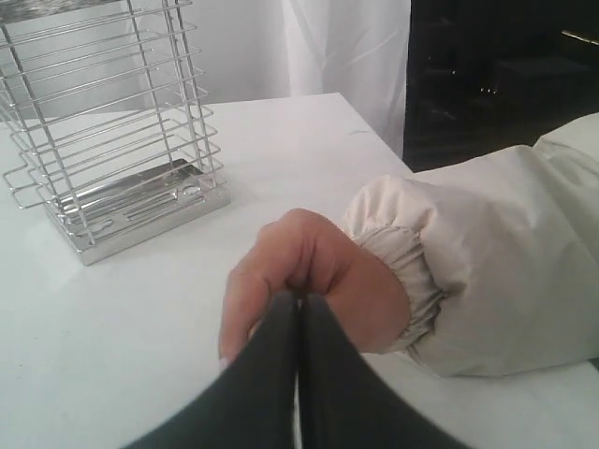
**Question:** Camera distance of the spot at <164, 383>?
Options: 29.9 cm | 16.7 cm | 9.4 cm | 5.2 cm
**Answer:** 29.9 cm

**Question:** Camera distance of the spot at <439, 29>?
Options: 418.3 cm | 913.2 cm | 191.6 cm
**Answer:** 191.6 cm

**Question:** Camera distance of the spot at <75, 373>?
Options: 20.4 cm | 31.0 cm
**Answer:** 31.0 cm

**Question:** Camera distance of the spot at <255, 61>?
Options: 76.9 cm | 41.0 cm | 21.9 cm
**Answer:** 76.9 cm

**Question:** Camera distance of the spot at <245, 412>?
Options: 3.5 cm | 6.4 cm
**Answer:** 6.4 cm

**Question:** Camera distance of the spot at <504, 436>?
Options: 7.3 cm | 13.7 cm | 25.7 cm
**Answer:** 25.7 cm

